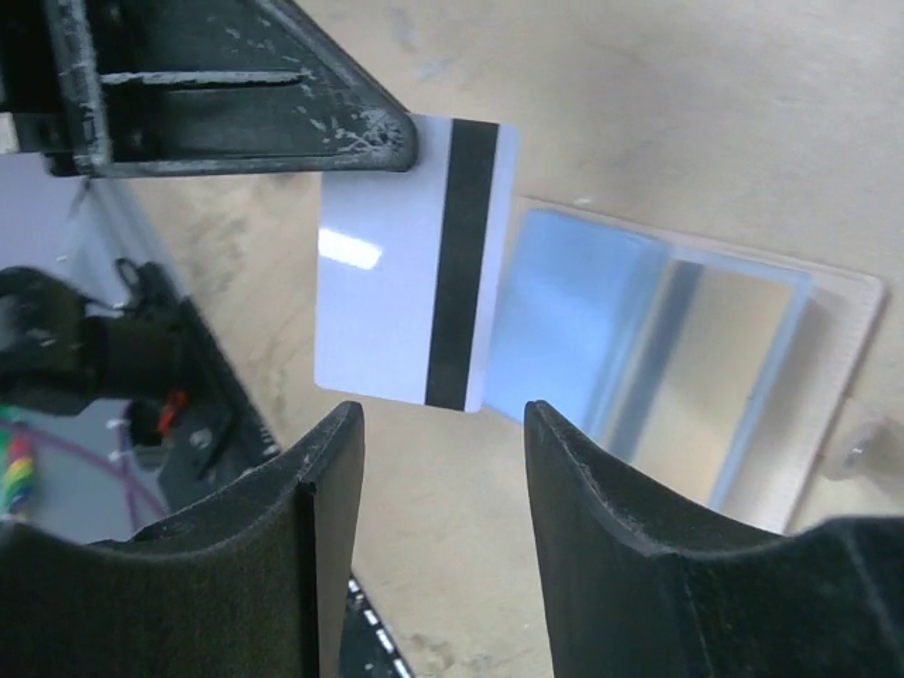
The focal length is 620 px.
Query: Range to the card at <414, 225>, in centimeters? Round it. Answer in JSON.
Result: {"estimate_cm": 17}
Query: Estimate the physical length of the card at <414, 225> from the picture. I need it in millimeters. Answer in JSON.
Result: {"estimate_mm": 82}
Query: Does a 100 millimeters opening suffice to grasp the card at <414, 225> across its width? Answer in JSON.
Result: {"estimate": true}
